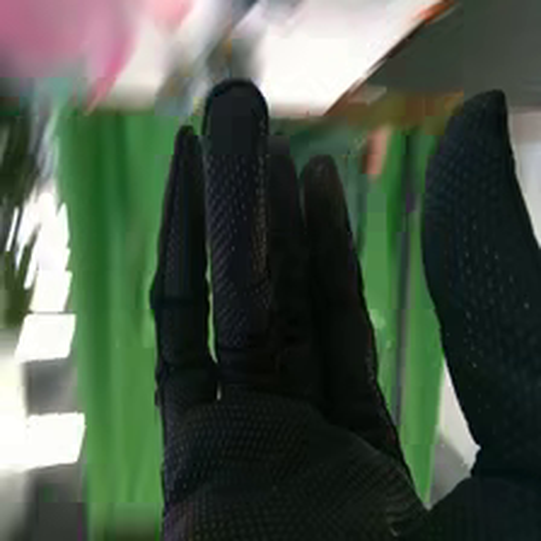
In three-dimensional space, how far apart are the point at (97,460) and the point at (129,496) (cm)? 17.9 centimeters
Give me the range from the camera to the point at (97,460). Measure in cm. The point at (97,460) sits about 127.9 centimeters away.
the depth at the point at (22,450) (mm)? Roughly 2430 millimeters from the viewpoint.
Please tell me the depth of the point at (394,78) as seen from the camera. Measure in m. Looks like 0.265 meters.
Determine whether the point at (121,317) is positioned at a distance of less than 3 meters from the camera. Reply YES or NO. YES
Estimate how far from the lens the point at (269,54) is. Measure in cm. Its depth is about 24.0 centimeters.
